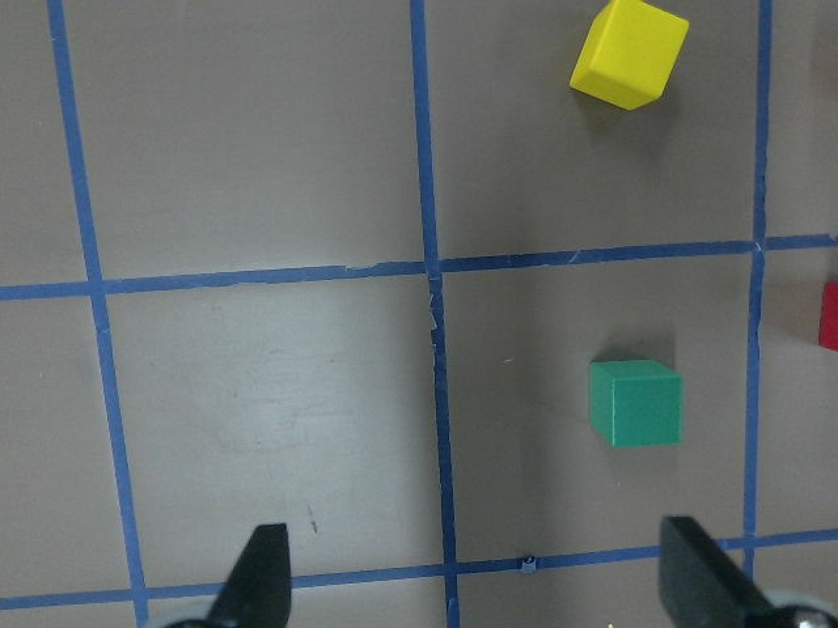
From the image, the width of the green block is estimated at 0.064 m.
